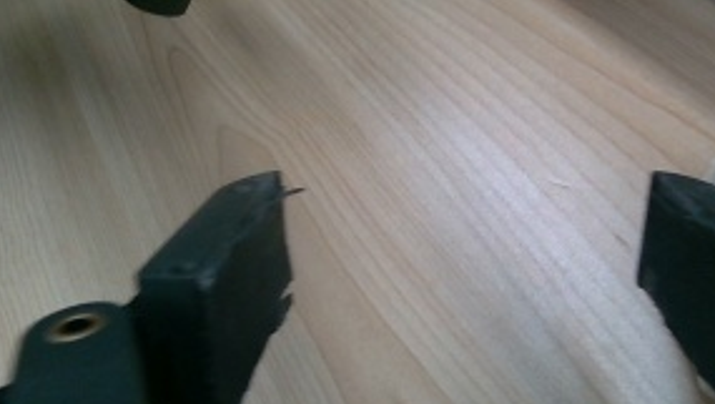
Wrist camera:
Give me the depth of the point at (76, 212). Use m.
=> Depth: 0.222 meters.
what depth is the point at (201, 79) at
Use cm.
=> Close to 23.8 centimeters.
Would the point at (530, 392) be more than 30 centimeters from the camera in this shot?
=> no
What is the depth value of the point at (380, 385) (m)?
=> 0.157 meters or so.
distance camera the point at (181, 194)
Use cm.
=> Maybe 21.1 centimeters.
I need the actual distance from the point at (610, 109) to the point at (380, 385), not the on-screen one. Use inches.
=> Around 4.6 inches, point to point.
